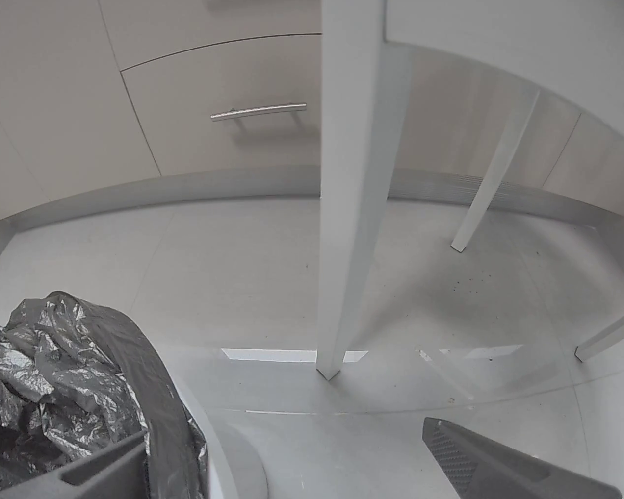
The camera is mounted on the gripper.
Camera distance of point 449,111 (centimetres)? Answer in a sentence. The camera is 39.2 centimetres from point 449,111.
Looking at this photo, would you say point 221,184 is nearer to the camera than point 292,124? no
What's the range from the camera to point 189,138 (centimetres)? Answer in a sentence. It's 43.2 centimetres away.
Give me the depth of point 176,175. Report lengths in centimetres. Answer in a sentence. The depth is 48.7 centimetres.
what is distance between point 434,361 and point 292,124
Report lengths in centimetres. Tell me briefly. Roughly 44.7 centimetres.
How far from point 221,184 is point 189,138 (centimetres)? Tell me briefly. Straight line: 15.7 centimetres.
For the log: distance between point 449,111 and point 452,229 (centimetres)? Tell me briefly. 24.9 centimetres
